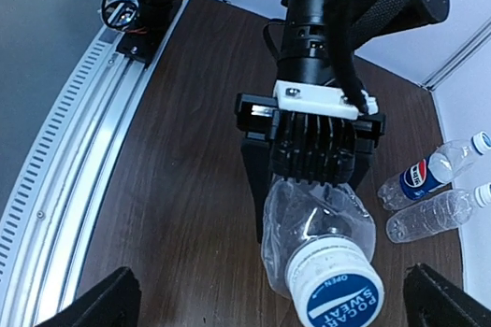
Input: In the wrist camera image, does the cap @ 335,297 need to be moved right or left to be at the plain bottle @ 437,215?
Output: right
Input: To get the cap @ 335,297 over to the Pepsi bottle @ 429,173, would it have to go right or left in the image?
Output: right
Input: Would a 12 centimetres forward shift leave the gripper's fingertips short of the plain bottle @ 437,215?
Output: yes
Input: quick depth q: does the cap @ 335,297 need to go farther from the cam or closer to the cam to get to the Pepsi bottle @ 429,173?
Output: farther
